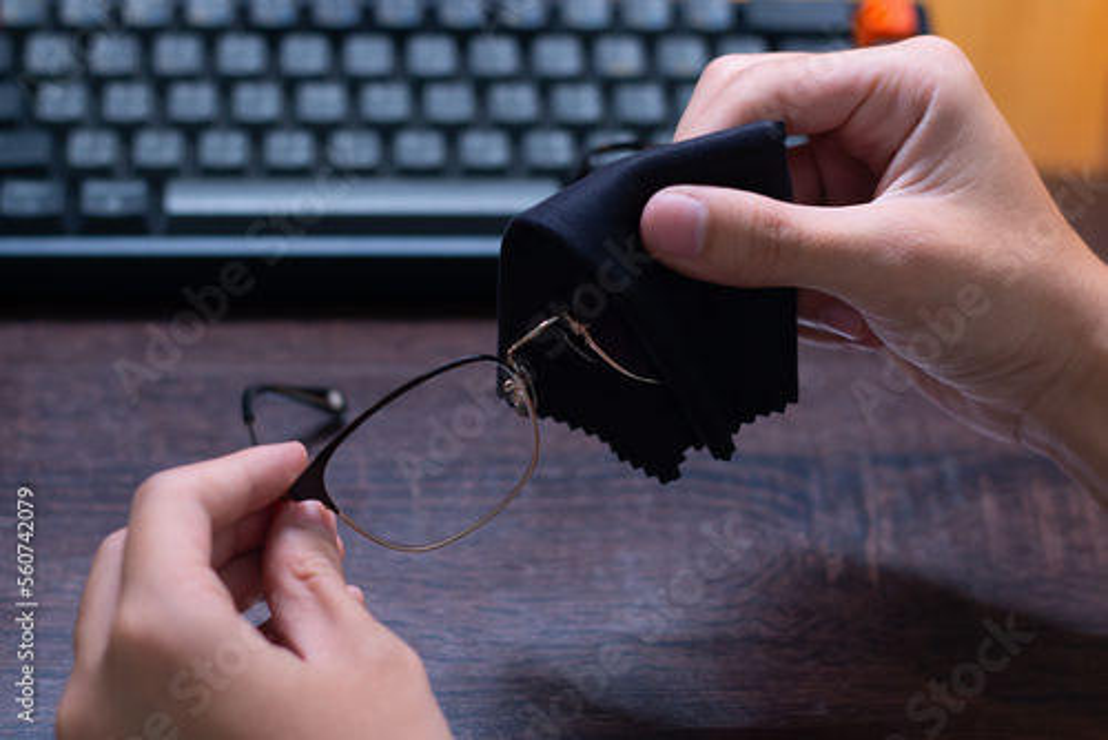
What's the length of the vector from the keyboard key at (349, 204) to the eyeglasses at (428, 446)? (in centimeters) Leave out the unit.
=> 7.2
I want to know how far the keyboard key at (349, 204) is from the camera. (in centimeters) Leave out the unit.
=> 49.1
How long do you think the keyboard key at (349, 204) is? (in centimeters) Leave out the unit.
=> 11.1
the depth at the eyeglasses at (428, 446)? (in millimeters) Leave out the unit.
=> 476
